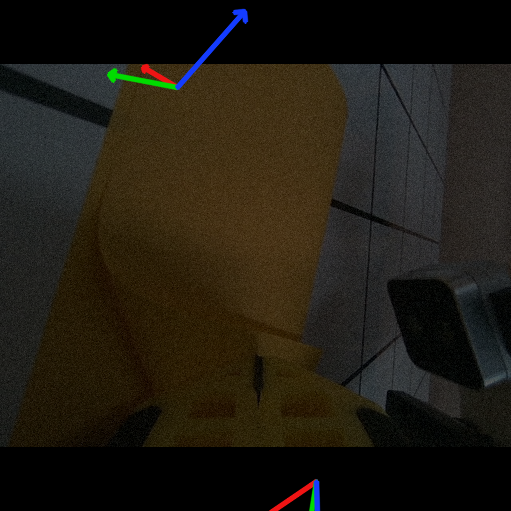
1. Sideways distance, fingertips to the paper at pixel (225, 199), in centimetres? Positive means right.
-1.0
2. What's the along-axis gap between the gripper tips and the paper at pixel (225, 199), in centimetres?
1.9
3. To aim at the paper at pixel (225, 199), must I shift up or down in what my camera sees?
up
